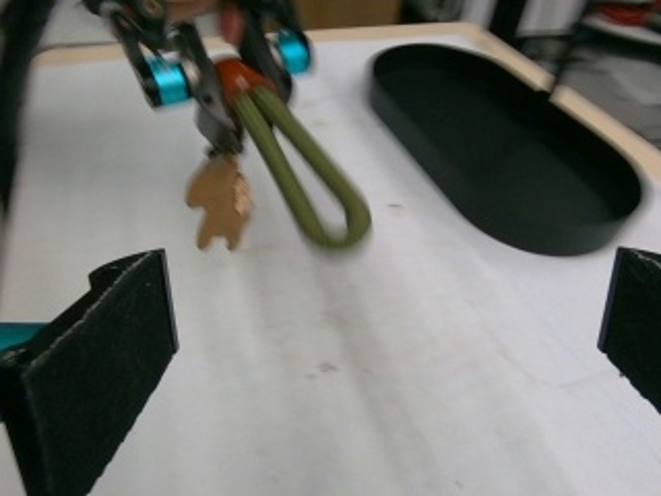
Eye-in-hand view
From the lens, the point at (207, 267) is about 28 centimetres away.
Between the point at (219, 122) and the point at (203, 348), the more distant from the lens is the point at (203, 348).
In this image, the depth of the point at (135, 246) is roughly 29 centimetres.
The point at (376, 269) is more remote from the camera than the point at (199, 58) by 14 centimetres.
